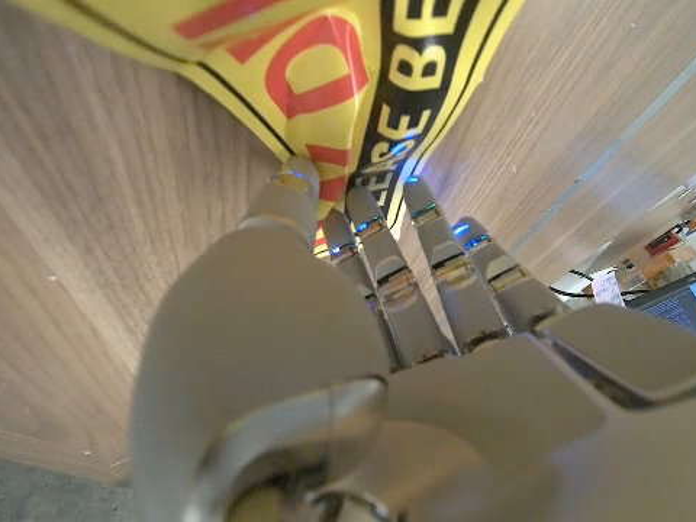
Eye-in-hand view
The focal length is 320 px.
point column 61, row 224 distance from lens - 11.3cm.
3D dist point column 583, row 100 to the sticker at pixel column 335, row 73 - 13.7cm.
the sticker at pixel column 335, row 73 camera depth - 9.3cm.
farther one between point column 173, row 209 and point column 312, row 35 - Point column 173, row 209.
point column 583, row 100 distance to camera - 15.5cm.
point column 628, row 232 distance from viewpoint - 35.8cm.
3D distance between point column 312, row 35 and point column 173, row 209 - 7.5cm.
